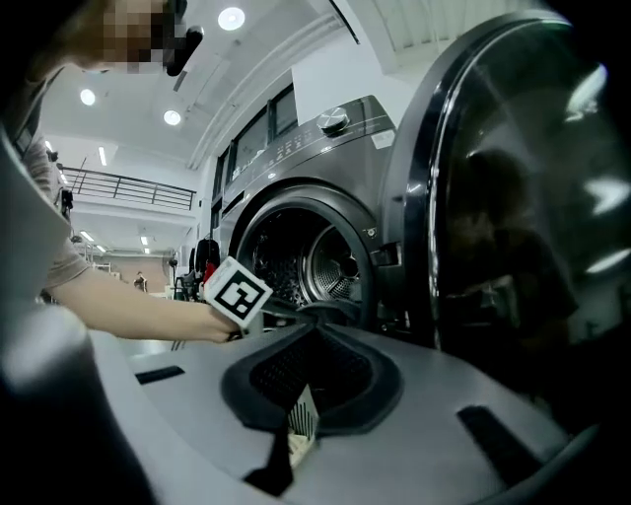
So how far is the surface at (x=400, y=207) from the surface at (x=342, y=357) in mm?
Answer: Looks like 132 mm.
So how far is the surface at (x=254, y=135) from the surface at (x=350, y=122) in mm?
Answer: Looks like 3971 mm.
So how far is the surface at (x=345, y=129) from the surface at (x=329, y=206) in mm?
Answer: Looks like 154 mm.
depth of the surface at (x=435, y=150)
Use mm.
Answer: Its depth is about 86 mm.
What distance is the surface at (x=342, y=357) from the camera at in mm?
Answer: 77 mm.
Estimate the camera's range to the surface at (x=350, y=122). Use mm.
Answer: Looks like 227 mm.
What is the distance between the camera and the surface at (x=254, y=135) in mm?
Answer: Looks like 2891 mm.
